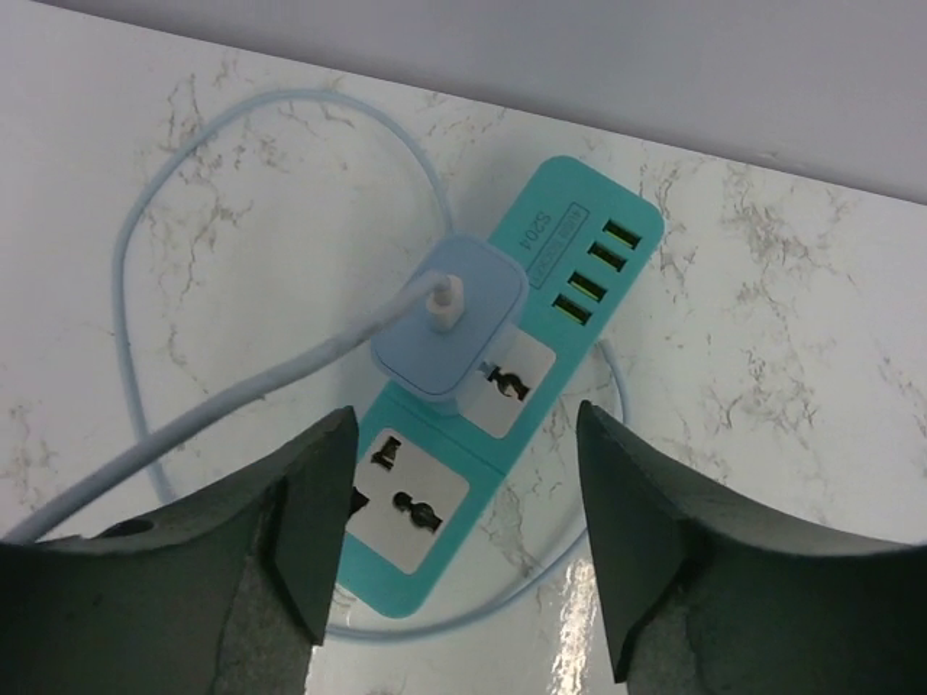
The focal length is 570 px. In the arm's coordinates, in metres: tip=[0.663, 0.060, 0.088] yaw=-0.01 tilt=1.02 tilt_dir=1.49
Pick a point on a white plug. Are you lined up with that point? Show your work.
White plug: at (445, 303)
Where the gripper would land if lowered vertically: (455, 421)
Offset right in the image ≈ -0.007 m
Offset up in the image ≈ 0.026 m
Image right, in the arm's axes = (cos(yaw), sin(yaw)) = (cos(-0.01), sin(-0.01)) = (1.000, -0.010)
Image up, in the arm's axes = (-sin(yaw), cos(yaw)) = (0.010, 1.000)
Move = offset right × image right + offset up × image up = -0.007 × (1.000, -0.010) + 0.026 × (0.010, 1.000) = (-0.007, 0.026) m
Goal = tip + move = (0.663, 0.060) + (-0.007, 0.026) = (0.656, 0.086) m
Length of the move = √((-0.007)² + 0.026²) = 0.027 m
Lined up (within 0.02 m)? 0.027 ≥ 0.02, so no
